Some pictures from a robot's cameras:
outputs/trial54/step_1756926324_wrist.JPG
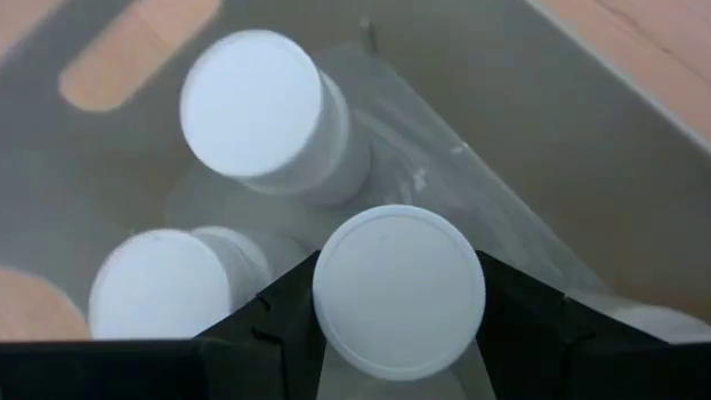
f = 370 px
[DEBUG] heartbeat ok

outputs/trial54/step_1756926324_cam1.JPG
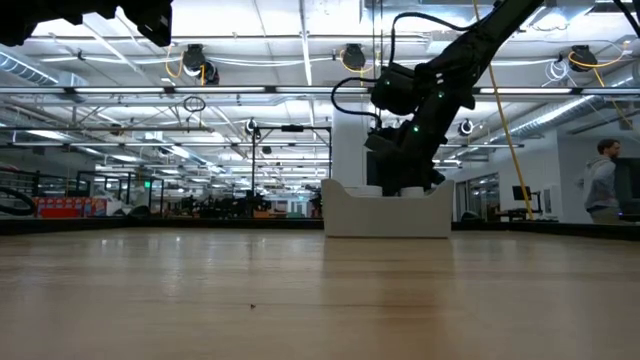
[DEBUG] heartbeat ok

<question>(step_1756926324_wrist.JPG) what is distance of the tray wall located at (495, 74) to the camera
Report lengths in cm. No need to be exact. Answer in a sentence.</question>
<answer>As far as I can tell, the tray wall located at (495, 74) is 10 cm from the camera.</answer>
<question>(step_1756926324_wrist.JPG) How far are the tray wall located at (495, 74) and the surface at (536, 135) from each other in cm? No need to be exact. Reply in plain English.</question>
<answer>Straight-line distance, the tray wall located at (495, 74) to the surface at (536, 135): 2 cm.</answer>
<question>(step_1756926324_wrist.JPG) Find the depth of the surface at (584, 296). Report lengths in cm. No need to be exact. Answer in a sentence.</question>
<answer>From where the picture was taken, the surface at (584, 296) is about 13 cm away.</answer>
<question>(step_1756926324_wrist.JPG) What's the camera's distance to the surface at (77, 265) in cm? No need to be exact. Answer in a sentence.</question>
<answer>The range from the camera to the surface at (77, 265) is 12 cm.</answer>
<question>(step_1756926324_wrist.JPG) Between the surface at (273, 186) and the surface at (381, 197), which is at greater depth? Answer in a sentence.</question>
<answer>Of the pair the surface at (273, 186) and the surface at (381, 197), the one farther out is the surface at (381, 197).</answer>
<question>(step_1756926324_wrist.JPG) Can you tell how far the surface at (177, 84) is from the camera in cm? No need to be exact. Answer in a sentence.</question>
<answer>The camera sees the surface at (177, 84) at a depth of 13 cm.</answer>
